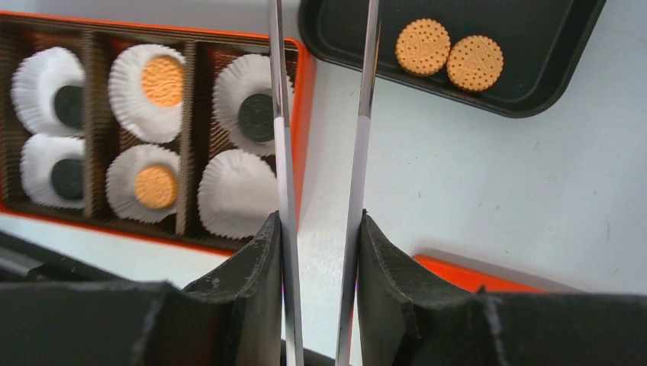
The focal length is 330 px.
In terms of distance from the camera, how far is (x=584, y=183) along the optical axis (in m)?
0.304

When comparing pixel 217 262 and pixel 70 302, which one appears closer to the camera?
pixel 70 302

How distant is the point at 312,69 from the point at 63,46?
0.897 ft

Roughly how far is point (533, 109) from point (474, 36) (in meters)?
0.084

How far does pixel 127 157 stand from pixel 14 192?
0.136m

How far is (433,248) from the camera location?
0.334 meters

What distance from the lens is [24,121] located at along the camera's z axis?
1.154 ft

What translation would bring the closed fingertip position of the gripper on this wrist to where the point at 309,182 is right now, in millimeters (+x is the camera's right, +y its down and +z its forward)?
(-16, -17, 193)

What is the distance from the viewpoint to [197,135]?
0.315 meters

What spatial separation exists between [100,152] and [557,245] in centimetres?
46.5

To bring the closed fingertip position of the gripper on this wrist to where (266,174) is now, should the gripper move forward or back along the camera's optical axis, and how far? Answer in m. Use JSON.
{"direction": "forward", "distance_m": 0.182}

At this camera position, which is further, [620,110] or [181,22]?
[181,22]

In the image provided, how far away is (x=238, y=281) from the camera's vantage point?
7.6cm

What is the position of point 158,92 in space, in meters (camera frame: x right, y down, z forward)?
(-0.171, -0.092, 0.334)

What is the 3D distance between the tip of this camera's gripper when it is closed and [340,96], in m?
0.203

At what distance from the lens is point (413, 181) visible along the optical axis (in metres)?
0.326

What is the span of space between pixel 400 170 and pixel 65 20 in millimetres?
341

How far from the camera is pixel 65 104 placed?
35.3cm

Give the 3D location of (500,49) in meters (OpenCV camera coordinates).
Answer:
(0.157, -0.121, 0.295)

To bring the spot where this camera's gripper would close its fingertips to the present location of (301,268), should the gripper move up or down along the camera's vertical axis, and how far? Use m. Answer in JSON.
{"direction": "down", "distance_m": 0.077}

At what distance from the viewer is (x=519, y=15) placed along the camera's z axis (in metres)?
0.289

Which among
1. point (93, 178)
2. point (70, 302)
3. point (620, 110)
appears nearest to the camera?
point (70, 302)

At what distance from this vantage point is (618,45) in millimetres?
282

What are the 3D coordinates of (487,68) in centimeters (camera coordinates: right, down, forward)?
(14.3, -10.2, 29.0)

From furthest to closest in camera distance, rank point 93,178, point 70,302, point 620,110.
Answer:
point 93,178
point 620,110
point 70,302

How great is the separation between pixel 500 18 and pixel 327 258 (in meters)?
0.282
